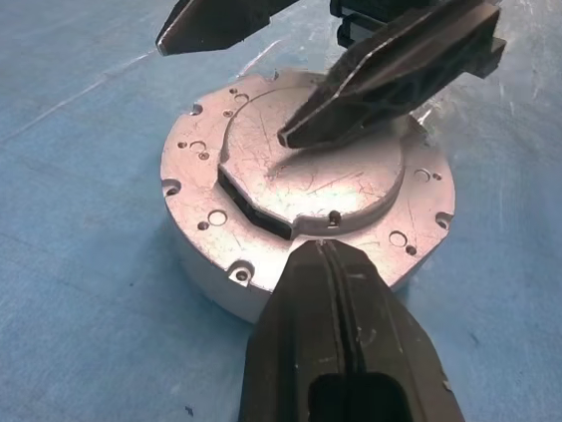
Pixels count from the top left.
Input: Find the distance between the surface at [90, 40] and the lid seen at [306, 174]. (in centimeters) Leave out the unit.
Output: 21.9
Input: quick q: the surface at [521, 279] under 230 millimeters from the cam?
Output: yes
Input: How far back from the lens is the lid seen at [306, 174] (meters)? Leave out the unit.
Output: 0.115
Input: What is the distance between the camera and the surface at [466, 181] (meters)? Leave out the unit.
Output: 0.198
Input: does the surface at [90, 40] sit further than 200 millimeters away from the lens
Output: yes
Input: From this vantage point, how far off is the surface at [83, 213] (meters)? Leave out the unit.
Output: 0.156
